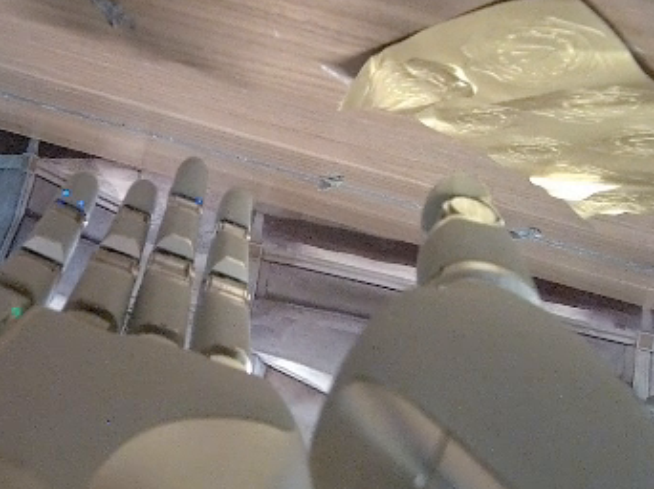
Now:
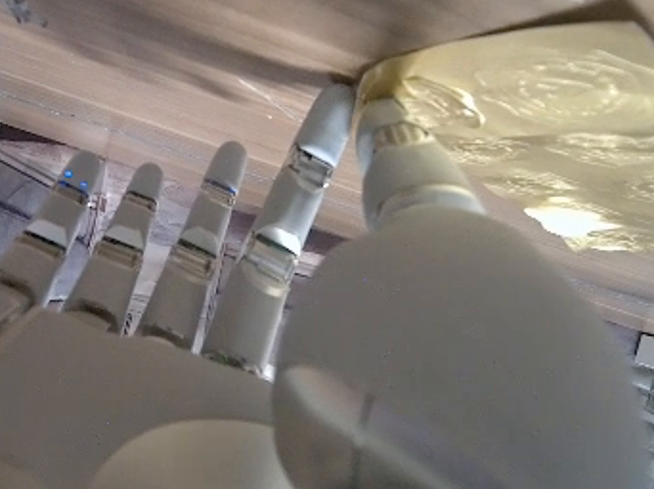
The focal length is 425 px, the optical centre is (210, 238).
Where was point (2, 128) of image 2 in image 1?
[41, 146]
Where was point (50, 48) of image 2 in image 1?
[126, 52]
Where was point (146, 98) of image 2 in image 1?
[210, 96]
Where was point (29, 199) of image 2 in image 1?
hidden
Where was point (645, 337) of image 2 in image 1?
out of view
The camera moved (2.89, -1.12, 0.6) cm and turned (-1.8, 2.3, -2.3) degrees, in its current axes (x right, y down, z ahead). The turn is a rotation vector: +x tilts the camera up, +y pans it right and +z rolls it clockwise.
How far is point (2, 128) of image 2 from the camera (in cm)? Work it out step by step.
In image 1: (41, 146)
Lens distortion: small, but non-square pixels can throw off triangulation
Estimated depth ≈ 63.2 cm
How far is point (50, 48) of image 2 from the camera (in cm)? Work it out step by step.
In image 1: (126, 52)
Lens distortion: small, but non-square pixels can throw off triangulation
Estimated depth ≈ 20.0 cm
